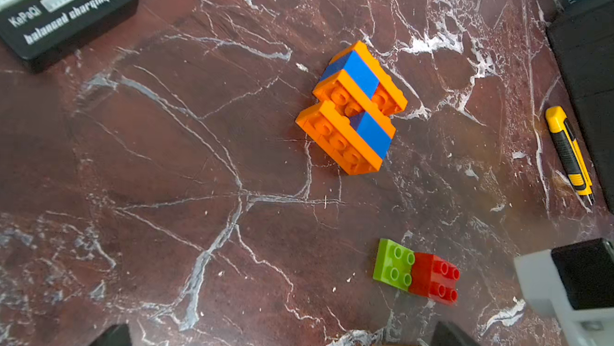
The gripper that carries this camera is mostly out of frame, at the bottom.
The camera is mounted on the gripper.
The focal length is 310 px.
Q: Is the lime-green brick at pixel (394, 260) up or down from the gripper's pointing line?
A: Down
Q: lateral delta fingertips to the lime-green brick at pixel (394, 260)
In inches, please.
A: 3.7 inches right
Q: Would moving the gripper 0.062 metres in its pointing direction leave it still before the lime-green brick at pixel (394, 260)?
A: Yes
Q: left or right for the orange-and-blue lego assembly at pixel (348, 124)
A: Right
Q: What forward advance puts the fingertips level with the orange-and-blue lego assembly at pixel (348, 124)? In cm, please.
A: 14.3 centimetres
